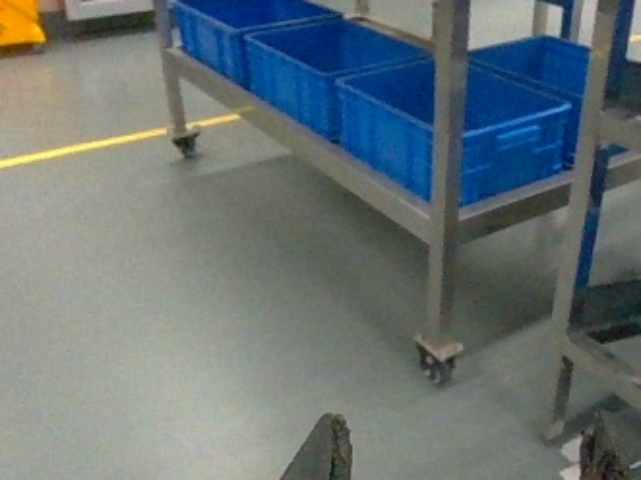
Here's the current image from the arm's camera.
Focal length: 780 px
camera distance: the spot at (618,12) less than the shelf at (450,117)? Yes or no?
yes
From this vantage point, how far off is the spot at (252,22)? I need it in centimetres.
258.8cm
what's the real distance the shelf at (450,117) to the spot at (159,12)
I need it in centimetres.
148.1cm
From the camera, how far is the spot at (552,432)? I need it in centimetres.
144.2cm
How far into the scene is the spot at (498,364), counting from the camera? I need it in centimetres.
169.3cm
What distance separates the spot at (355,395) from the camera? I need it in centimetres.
162.5cm
